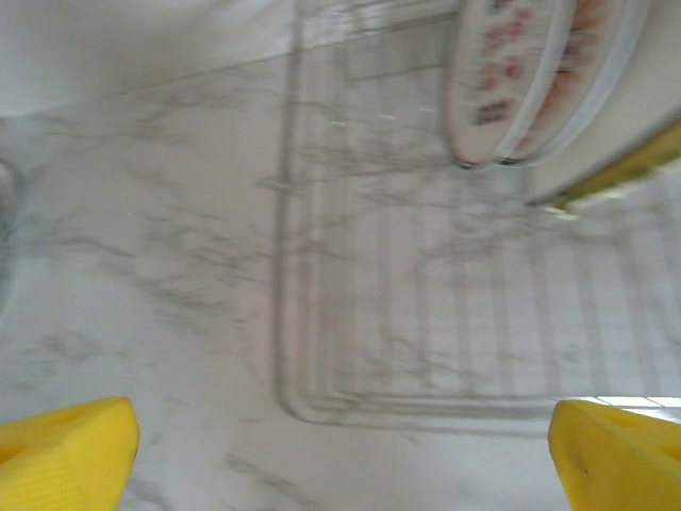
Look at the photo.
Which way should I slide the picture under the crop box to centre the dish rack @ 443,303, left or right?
left
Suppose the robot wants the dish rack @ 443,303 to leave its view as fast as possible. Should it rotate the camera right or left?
left
